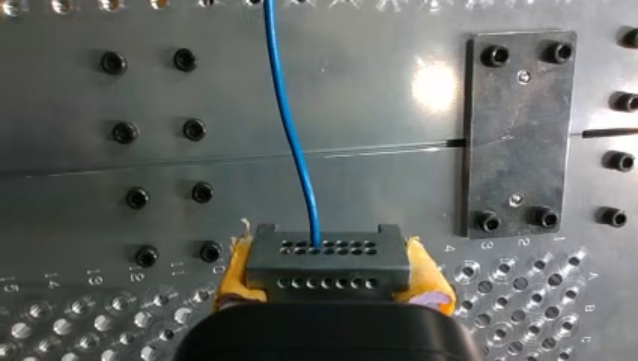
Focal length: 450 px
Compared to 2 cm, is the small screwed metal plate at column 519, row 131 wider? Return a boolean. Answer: True
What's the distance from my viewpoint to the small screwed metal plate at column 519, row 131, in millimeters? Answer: 220 mm, roughly.
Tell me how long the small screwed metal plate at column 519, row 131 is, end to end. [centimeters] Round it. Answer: I'd guess 10 cm.
